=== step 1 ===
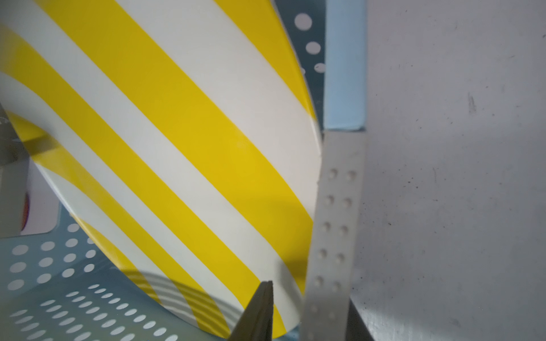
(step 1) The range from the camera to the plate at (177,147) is 10.2 cm.
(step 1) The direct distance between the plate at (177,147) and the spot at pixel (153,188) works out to 3.8 cm.
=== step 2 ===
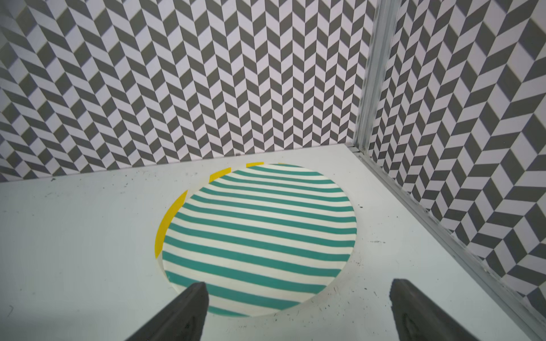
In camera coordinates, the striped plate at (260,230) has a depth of 26.5 cm.
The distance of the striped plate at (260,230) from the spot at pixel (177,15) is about 35.8 cm.
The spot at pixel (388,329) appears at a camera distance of 17.7 cm.
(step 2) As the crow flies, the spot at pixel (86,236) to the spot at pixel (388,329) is 38.5 cm.
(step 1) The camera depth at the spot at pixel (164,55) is 8.5 cm.
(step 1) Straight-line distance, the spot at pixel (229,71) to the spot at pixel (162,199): 8.9 cm.
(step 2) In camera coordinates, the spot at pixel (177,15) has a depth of 32.1 cm.
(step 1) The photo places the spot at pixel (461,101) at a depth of 11.3 cm.
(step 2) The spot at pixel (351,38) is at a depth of 38.8 cm.
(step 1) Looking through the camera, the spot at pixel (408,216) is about 11.6 cm away.
